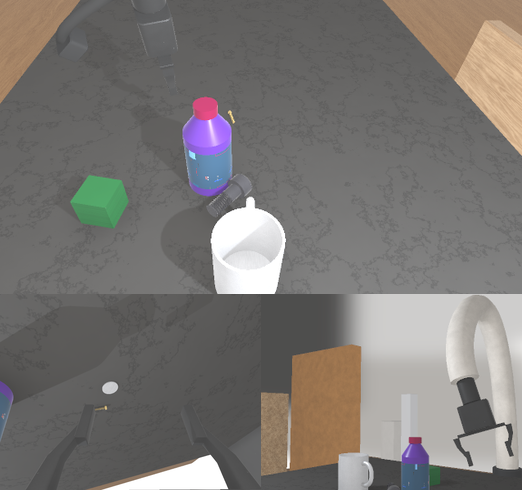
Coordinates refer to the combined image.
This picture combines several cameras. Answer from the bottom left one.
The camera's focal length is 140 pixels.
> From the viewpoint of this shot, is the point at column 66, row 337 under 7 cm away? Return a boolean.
False
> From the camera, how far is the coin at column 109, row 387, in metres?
About 0.225 m.
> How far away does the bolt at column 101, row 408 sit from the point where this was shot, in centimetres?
Close to 25.1 cm.
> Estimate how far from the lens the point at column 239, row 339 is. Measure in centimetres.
24.6 cm, roughly.
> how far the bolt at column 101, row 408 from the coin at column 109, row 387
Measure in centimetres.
Somewhere around 4.7 cm.
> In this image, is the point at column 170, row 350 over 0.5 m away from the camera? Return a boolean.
False
